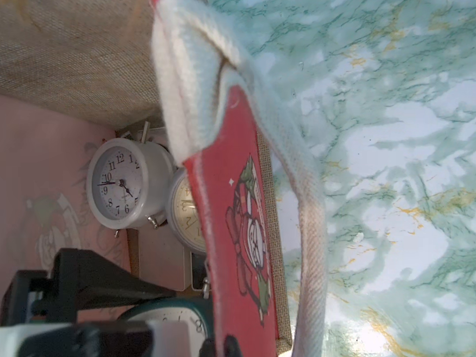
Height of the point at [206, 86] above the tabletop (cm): 23.7
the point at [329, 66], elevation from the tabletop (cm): 0.0
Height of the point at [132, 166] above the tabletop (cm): 7.0
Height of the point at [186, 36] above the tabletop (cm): 24.1
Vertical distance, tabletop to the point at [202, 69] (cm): 23.7
